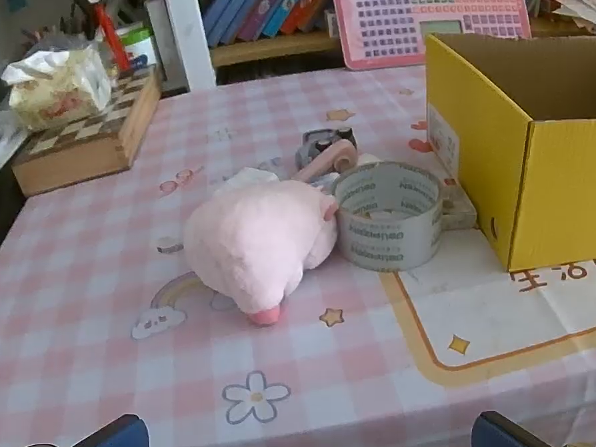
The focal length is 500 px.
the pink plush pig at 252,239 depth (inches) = 12.1
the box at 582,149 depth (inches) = 10.9
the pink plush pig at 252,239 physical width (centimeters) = 8.0
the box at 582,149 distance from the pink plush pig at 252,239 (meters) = 0.221
